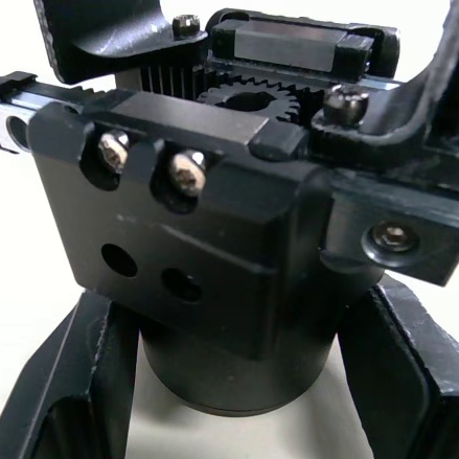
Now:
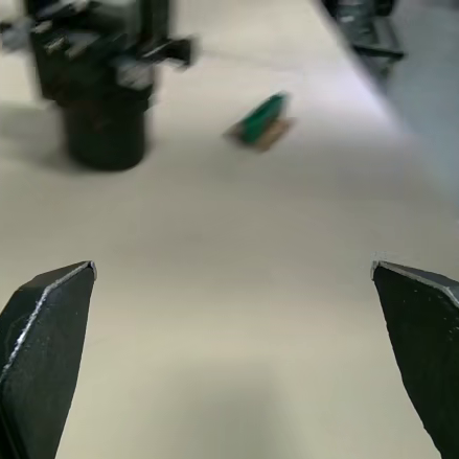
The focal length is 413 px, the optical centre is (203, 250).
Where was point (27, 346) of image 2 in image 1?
on the gripper
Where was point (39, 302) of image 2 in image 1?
on the gripper
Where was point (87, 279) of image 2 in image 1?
on the gripper
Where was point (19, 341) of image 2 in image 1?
on the gripper
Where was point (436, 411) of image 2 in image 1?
on the gripper
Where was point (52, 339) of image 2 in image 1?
on the gripper
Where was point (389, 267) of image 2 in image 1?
on the gripper
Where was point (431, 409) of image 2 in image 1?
on the gripper
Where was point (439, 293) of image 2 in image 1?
on the gripper
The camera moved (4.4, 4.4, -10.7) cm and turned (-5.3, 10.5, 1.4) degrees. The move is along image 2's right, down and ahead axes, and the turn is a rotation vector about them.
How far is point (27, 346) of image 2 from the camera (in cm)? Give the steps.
Match in image 1: it moves with the camera, so can't triangulate
Depth ≈ 6.5 cm
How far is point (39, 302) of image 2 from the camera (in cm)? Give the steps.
Match in image 1: it moves with the camera, so can't triangulate
Depth ≈ 7.1 cm
